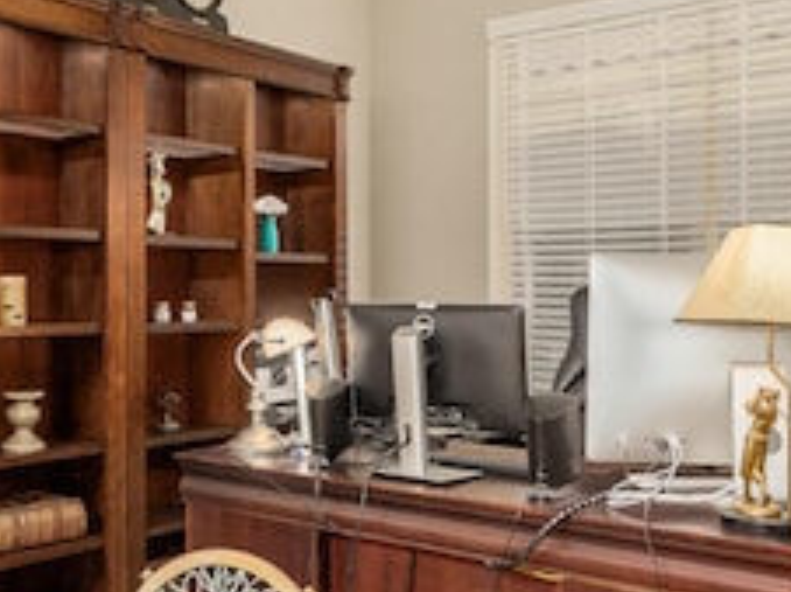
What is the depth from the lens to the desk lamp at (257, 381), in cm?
285.4
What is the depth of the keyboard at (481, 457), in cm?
279.3
